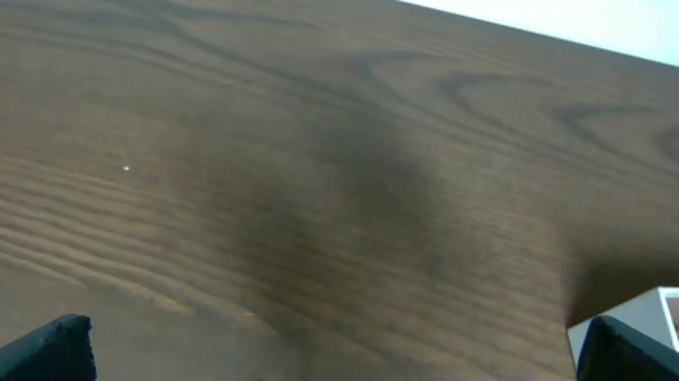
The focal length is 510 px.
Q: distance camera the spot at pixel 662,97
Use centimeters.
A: 49.5 cm
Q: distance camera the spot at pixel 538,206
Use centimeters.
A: 41.8 cm
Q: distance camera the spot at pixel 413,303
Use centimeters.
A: 36.7 cm
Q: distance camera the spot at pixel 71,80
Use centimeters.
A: 41.9 cm
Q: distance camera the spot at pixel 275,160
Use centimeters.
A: 40.7 cm
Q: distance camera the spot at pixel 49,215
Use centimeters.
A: 36.2 cm
